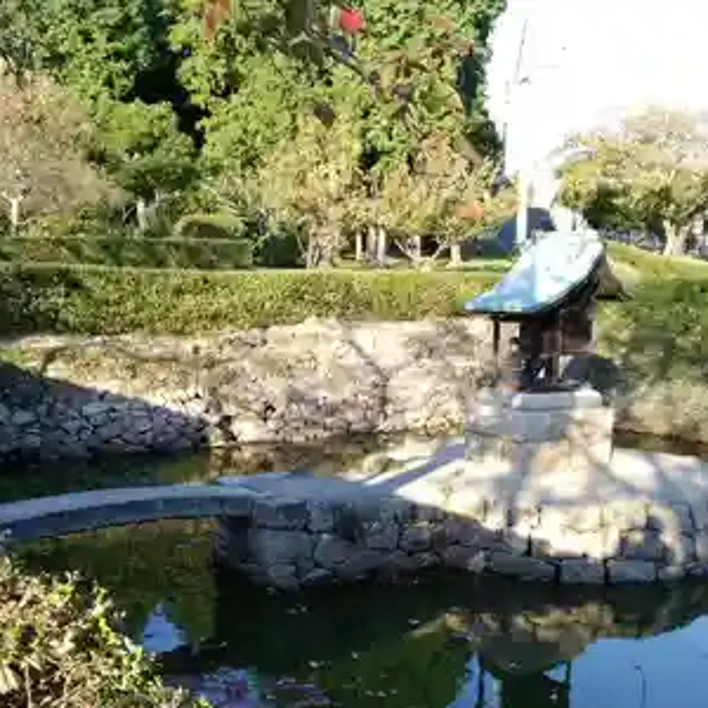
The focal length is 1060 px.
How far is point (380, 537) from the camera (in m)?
10.227
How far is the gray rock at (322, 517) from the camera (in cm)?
998.4
